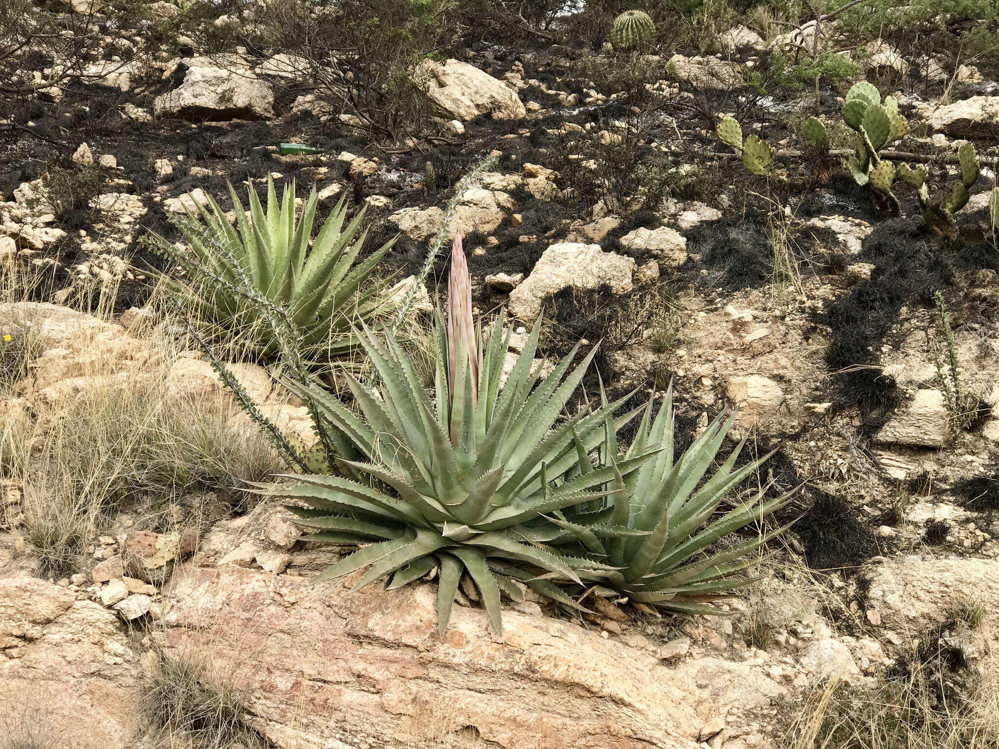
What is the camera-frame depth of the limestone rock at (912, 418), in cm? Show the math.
Edge pixels: (873, 437), (947, 437)
Actual span across the view: about 37.4 cm
Apparent span = 947 - 873 = 74 px
Focal length: about 800 px
Distance = focal length * actual span / apparent span = 800 * 37.4 / 74 = 404.3 cm
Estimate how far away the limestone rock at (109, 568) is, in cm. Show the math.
Edge pixels: (90, 573), (123, 566)
Actual span across the view: about 12.1 cm
Apparent span = sqrt((123 - 90)^2 + (573 - 566)^2) = 34 px
Distance = focal length * actual span / apparent span = 800 * 12.1 / 34 = 284.7 cm
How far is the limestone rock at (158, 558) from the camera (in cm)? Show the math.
Edge pixels: (125, 544), (197, 544)
Actual span across the view: about 26.4 cm
Apparent span = 197 - 125 = 72 px
Distance = focal length * actual span / apparent span = 800 * 26.4 / 72 = 293.3 cm
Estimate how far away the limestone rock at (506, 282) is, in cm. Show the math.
Edge pixels: (485, 278), (523, 279)
Actual span across the view: about 27.0 cm
Apparent span = sqrt((523 - 485)^2 + (279 - 278)^2) = 38 px
Distance = focal length * actual span / apparent span = 800 * 27.0 / 38 = 568.4 cm
